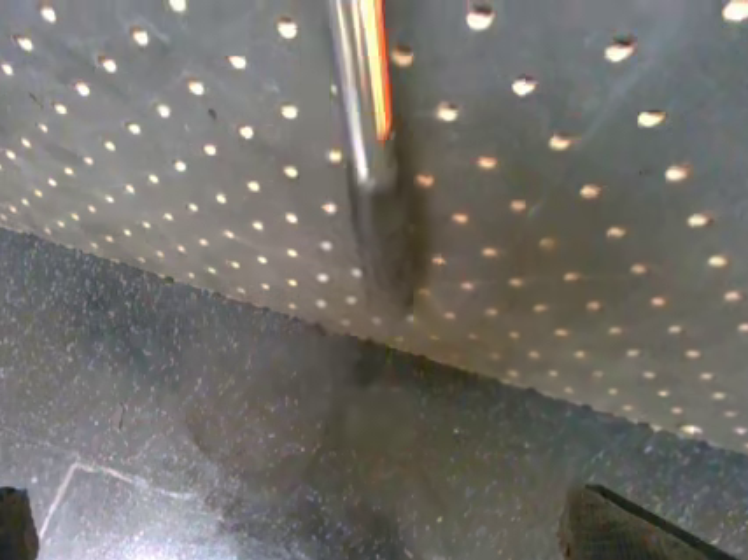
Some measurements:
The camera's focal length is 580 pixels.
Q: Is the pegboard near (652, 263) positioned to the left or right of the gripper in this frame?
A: Right for the pegboard near (652, 263).
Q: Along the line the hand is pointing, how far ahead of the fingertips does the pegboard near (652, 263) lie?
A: 0.077 metres from the fingertips.
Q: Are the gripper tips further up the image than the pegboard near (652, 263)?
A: No.
